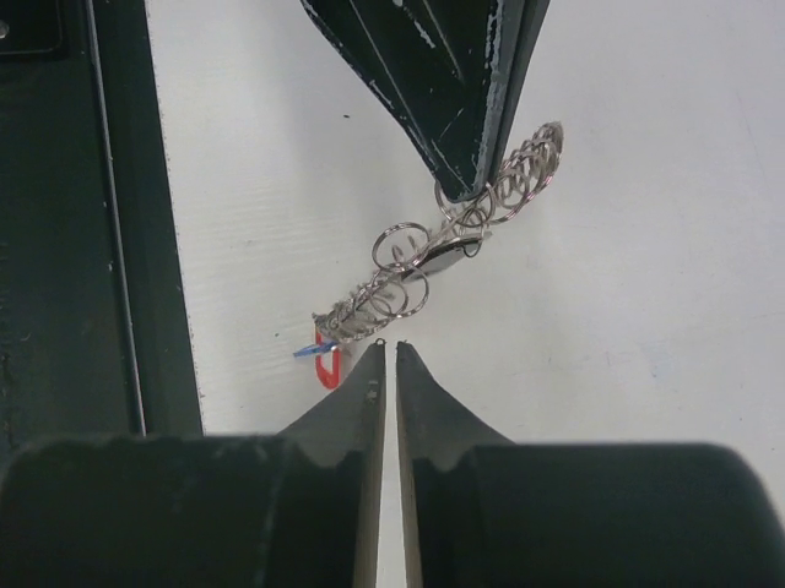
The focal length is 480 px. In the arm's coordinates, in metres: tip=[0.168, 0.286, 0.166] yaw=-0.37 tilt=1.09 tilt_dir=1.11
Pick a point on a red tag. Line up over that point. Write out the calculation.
Red tag: pixel (325, 363)
Spot straight below the gripper: (352, 376)
Error right in the picture ≈ -0.016 m
Error up in the picture ≈ 0.009 m
Picture right, in the arm's axes = (cos(yaw), sin(yaw)) = (cos(-0.37), sin(-0.37)) = (0.932, -0.362)
Picture up, in the arm's axes = (-sin(yaw), cos(yaw)) = (0.362, 0.932)
Move = error right × picture right + error up × picture up = -0.016 × (0.932, -0.362) + 0.009 × (0.362, 0.932) = (-0.012, 0.014) m
Goal = tip + move = (0.168, 0.286) + (-0.012, 0.014) = (0.156, 0.300) m
Length of the move = √((-0.012)² + 0.014²) = 0.018 m
Already lined up (within 0.02 m)? 0.018 < 0.02, so yes
